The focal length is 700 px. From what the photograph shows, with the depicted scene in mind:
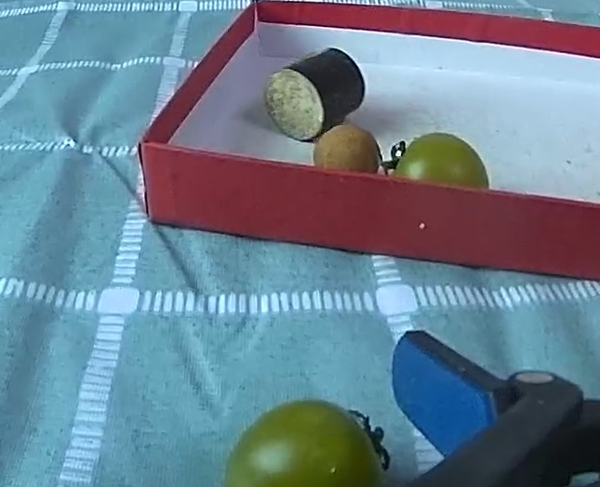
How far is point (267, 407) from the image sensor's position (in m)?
0.191

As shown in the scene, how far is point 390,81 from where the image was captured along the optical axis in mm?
370

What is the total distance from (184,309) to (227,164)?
5.1 cm

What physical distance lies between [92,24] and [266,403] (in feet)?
1.141

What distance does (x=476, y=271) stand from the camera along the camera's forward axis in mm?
244

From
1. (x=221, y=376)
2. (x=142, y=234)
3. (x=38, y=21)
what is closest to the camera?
(x=221, y=376)

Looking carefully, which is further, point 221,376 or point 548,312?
point 548,312

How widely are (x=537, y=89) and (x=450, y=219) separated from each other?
0.580 feet

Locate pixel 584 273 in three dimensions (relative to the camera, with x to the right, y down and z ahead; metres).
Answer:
(0.103, 0.013, 0.235)

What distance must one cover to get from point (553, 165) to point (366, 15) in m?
0.146

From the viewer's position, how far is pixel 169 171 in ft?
0.792

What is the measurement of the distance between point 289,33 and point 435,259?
0.660 feet

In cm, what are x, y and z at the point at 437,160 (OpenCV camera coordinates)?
(4.9, -2.8, 24.2)

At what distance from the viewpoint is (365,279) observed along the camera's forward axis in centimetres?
23.9

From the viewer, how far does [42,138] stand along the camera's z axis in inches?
12.18

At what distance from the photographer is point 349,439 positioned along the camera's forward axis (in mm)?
150

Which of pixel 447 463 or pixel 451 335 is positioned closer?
pixel 447 463

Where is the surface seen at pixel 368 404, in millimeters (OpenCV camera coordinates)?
(20, 46, 193)

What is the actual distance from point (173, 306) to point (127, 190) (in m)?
0.074

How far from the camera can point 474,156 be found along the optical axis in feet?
0.811

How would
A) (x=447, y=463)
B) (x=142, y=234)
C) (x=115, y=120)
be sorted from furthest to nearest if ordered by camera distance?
(x=115, y=120)
(x=142, y=234)
(x=447, y=463)

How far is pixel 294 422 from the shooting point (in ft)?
0.490

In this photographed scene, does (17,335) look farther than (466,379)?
Yes
